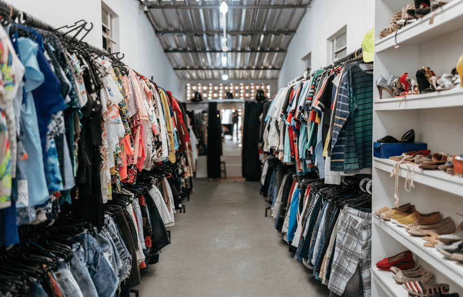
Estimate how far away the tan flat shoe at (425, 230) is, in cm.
177.2
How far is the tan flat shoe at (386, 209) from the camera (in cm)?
207.8
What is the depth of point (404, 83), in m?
1.908
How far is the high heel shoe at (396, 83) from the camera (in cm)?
198.1
